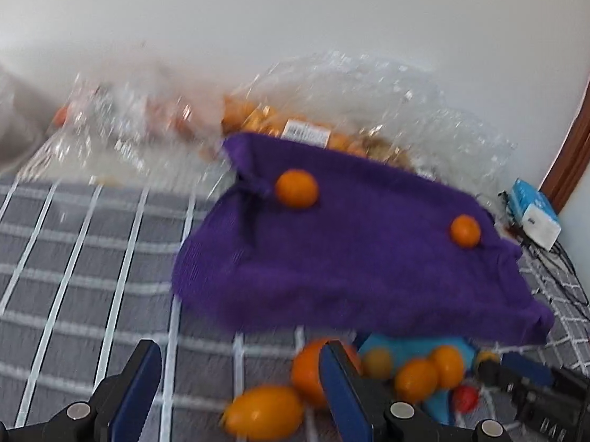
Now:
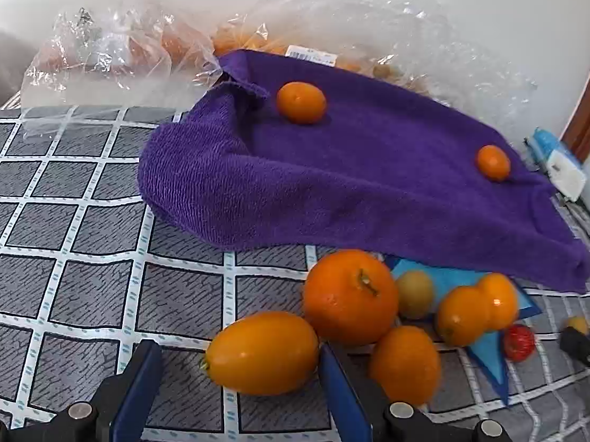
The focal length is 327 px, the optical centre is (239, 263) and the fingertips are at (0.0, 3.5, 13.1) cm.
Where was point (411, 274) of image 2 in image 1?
[374, 351]
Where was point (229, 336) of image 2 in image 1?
[239, 403]
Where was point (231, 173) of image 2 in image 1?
[241, 281]
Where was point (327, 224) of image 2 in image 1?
[312, 311]
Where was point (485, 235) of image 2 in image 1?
[441, 314]
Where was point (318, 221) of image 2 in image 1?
[305, 310]
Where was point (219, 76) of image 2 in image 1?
[228, 169]
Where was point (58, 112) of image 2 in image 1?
[85, 192]
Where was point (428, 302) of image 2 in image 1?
[386, 374]
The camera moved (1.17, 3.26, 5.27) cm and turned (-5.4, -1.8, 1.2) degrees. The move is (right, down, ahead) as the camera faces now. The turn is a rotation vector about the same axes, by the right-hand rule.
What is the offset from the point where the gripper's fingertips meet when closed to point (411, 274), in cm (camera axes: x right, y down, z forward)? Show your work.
Match in image 1: (374, 351)
Lens distortion: too large to triangulate
Depth by eye ≈ 14.8 cm
Right of the camera ≈ 8.6 cm
Down from the camera ≈ 0.6 cm
From the fingertips = (right, down, depth) − fingertips = (8.6, 0.6, 14.8) − (0.0, 3.5, 13.1) = (8.6, -2.9, 1.7) cm
If I closed now, would that point be between the fingertips? no
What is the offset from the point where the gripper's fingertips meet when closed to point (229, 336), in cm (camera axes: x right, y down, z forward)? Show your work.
Match in image 1: (239, 403)
Lens distortion: too large to triangulate
Depth by eye ≈ 11.2 cm
Right of the camera = (x − centre x) × depth / focal length = (229 − 239) × 11.2 / 327 = -0.3 cm
Down from the camera = (y − centre y) × depth / focal length = (336 − 263) × 11.2 / 327 = 2.5 cm
From the fingertips = (right, down, depth) − fingertips = (-0.3, 2.5, 11.2) − (0.0, 3.5, 13.1) = (-0.3, -1.0, -1.9) cm
If I closed now, would that point be between the fingertips? maybe
